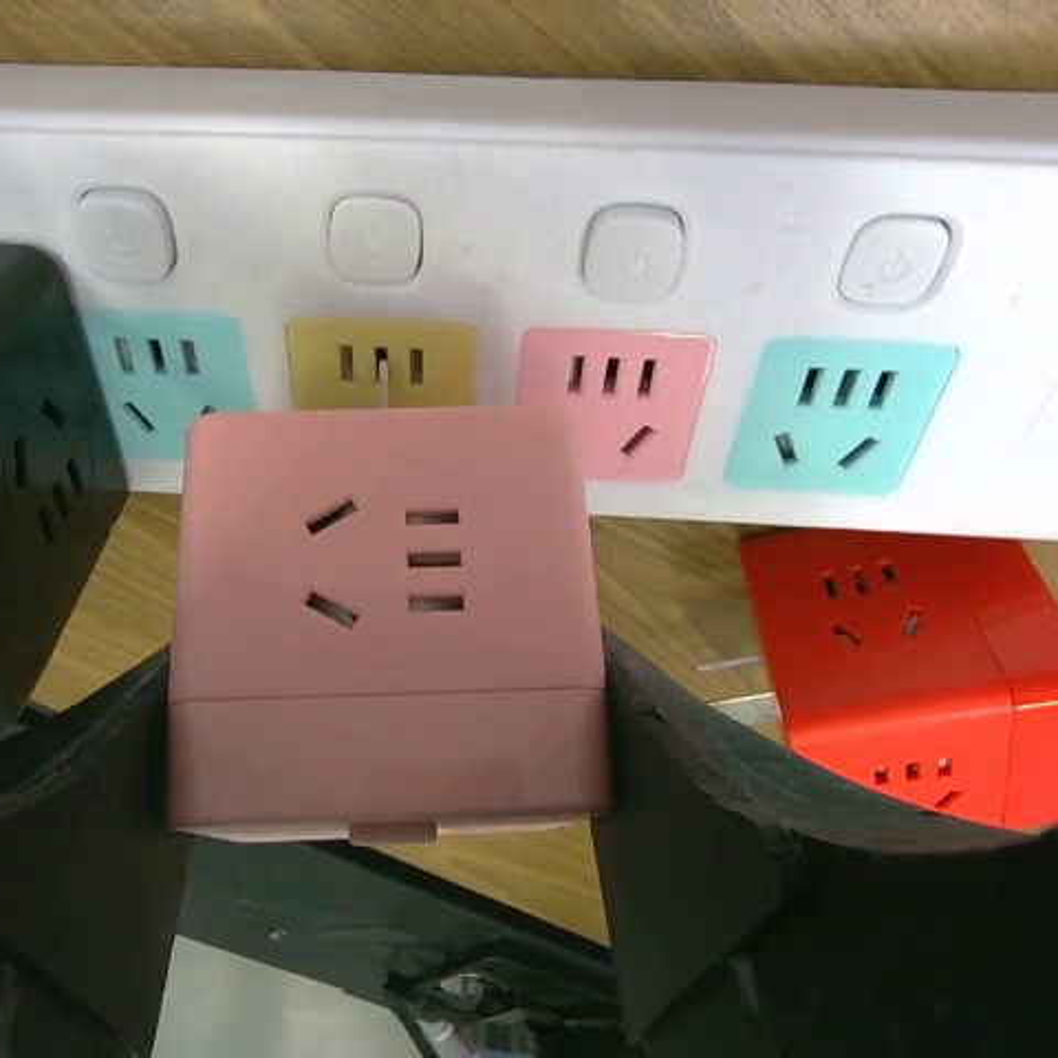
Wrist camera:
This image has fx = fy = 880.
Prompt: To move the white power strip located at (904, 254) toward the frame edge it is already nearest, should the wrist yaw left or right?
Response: Left

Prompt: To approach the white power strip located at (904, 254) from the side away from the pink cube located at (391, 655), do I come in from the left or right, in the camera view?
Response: Right

